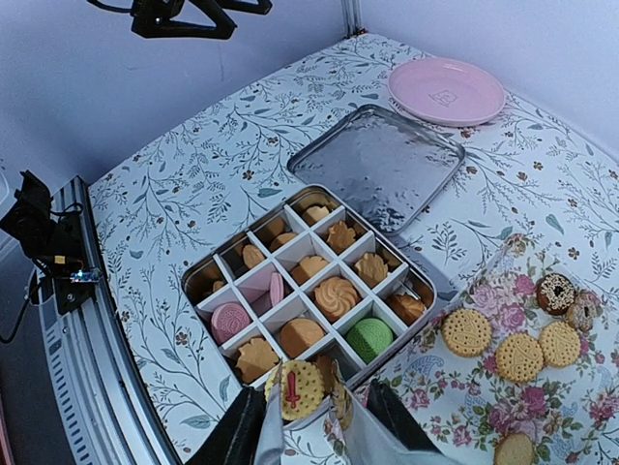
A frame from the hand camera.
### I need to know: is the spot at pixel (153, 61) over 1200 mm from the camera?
no

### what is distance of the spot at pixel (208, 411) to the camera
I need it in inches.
about 11.0 in

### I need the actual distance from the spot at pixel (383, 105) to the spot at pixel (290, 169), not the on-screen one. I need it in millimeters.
about 198 mm

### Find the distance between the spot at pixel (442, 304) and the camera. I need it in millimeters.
about 306 mm

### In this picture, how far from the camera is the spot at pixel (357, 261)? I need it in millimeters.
about 312 mm

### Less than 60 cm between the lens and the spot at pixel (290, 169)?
yes

